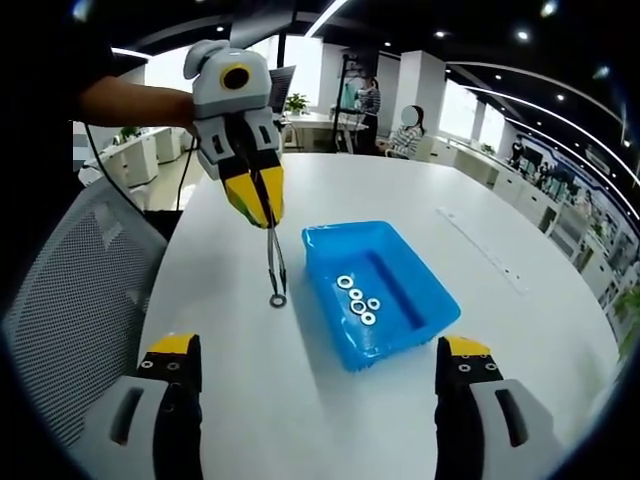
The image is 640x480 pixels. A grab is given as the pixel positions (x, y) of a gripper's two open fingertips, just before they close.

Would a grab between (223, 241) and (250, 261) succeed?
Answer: No

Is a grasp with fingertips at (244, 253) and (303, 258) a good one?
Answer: Yes

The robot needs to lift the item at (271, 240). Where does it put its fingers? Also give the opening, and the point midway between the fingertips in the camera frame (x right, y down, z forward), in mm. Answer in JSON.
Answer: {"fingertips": [[251, 251], [297, 260]], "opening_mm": 46, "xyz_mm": [-44, 10, 191]}

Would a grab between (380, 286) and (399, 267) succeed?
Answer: No

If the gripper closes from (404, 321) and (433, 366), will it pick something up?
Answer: Yes

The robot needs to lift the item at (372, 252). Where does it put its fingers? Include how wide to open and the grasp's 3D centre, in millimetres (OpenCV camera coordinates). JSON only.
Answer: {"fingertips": [[305, 292], [336, 288]], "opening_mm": 35, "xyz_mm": [0, 48, 220]}

